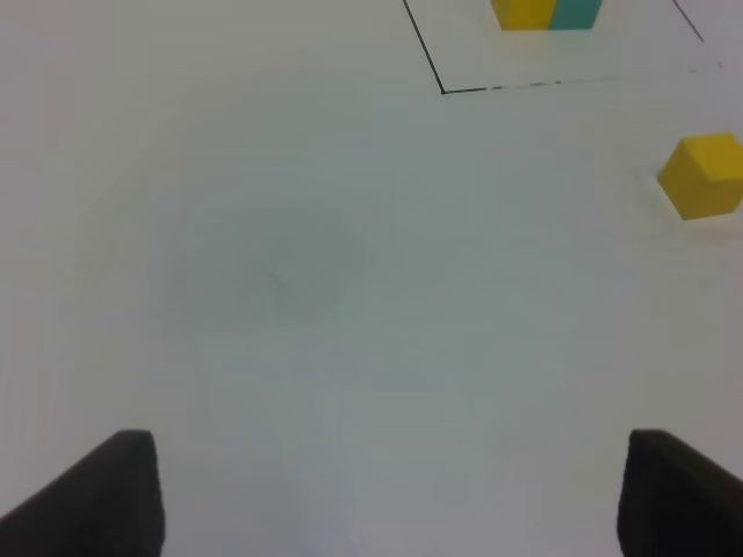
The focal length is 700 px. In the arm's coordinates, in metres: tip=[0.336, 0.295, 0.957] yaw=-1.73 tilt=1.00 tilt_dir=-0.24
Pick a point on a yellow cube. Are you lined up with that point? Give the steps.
Yellow cube: pixel (706, 175)
Going straight down, the gripper lands: below the picture
Gap right in the picture ≈ 0.225 m
Gap up in the picture ≈ 0.254 m
Picture right, in the arm's axes = (cos(yaw), sin(yaw)) = (cos(-1.73), sin(-1.73)) = (-0.159, -0.987)
Picture up, in the arm's axes = (-sin(yaw), cos(yaw)) = (0.987, -0.159)
Move = gap right * picture right + gap up * picture up = 0.225 * (-0.159, -0.987) + 0.254 * (0.987, -0.159) = (0.215, -0.262) m
New position = tip + move = (0.336, 0.295) + (0.215, -0.262) = (0.551, 0.033) m
Length of the move = sqrt(0.215^2 + (-0.262)^2) = 0.339 m
Lined up (within 0.02 m)? 0.339 >= 0.02, so no
